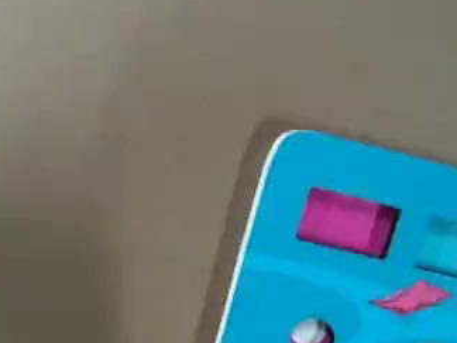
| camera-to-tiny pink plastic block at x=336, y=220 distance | 0.14 metres |
